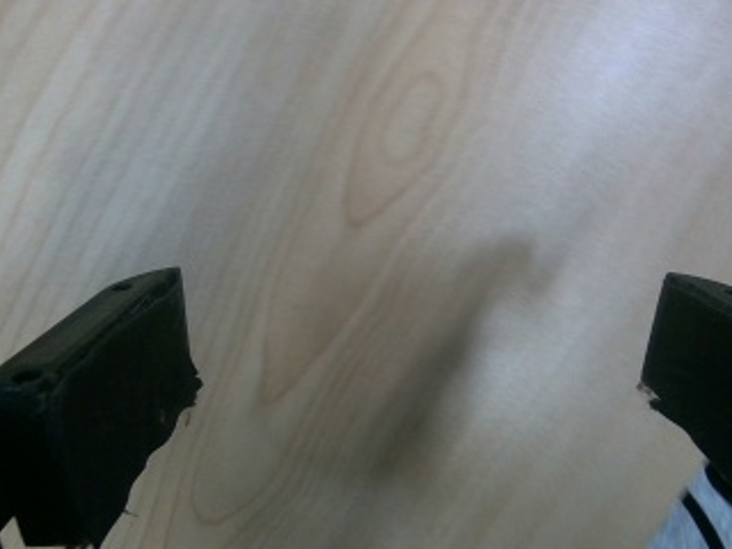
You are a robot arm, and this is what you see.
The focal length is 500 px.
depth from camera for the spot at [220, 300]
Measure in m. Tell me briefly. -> Roughly 0.138 metres.
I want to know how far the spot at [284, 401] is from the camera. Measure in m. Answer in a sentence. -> Its depth is about 0.141 metres.
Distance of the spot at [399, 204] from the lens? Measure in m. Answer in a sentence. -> The camera is 0.133 metres from the spot at [399, 204].
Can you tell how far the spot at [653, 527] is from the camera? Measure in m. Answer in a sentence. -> The spot at [653, 527] sits about 0.142 metres away.
